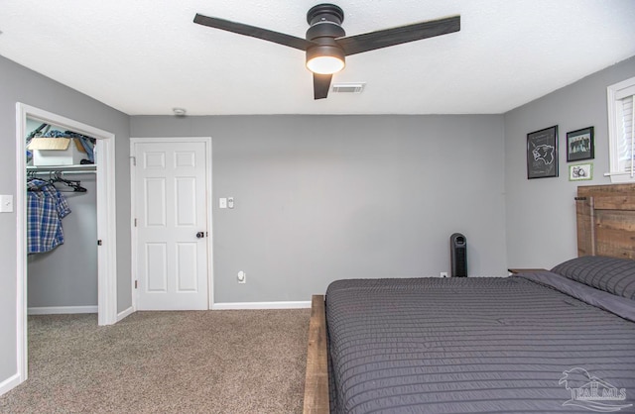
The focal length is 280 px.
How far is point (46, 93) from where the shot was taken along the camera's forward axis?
233cm

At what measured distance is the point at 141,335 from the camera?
2.74 metres

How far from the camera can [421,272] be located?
3.46 meters

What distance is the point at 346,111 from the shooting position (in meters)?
3.31

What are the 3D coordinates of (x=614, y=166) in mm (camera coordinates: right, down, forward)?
(2394, -324, 2227)

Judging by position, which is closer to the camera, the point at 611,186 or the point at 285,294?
the point at 611,186

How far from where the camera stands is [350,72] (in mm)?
2355

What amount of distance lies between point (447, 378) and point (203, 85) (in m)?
2.81

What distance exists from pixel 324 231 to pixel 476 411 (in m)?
2.66

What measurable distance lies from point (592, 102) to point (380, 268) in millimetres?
2548

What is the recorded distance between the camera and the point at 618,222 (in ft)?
7.16

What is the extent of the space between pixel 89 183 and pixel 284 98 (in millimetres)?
2593

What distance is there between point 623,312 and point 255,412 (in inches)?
83.4

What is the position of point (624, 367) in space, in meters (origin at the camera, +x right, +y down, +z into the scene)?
(1.14, 0.60, 1.02)

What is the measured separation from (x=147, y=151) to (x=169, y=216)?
0.85 meters

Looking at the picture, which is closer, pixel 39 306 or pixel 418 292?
pixel 418 292

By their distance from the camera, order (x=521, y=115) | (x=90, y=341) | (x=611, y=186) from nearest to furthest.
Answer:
(x=611, y=186) → (x=90, y=341) → (x=521, y=115)

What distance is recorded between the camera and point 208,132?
3420 millimetres

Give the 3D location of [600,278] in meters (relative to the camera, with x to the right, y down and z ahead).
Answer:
(1.86, 0.47, 1.82)

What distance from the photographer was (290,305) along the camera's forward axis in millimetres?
3408

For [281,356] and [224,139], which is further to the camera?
[224,139]

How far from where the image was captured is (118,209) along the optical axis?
3.17m

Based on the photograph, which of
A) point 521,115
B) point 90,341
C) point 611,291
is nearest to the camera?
point 611,291
